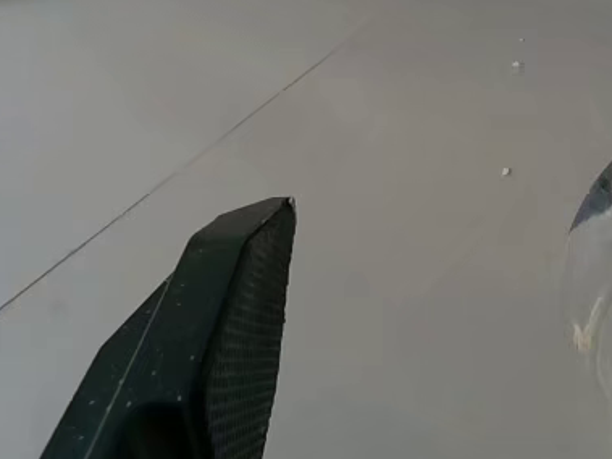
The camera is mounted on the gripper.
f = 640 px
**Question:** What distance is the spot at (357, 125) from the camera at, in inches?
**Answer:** 8 inches or so.

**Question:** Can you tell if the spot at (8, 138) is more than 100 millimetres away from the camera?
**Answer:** Yep

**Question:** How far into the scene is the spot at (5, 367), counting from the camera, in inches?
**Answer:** It's 6 inches away.

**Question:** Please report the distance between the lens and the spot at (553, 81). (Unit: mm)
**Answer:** Somewhere near 217 millimetres.

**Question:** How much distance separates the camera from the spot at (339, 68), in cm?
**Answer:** Depth: 24 centimetres.

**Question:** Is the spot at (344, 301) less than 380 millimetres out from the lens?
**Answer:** Yep

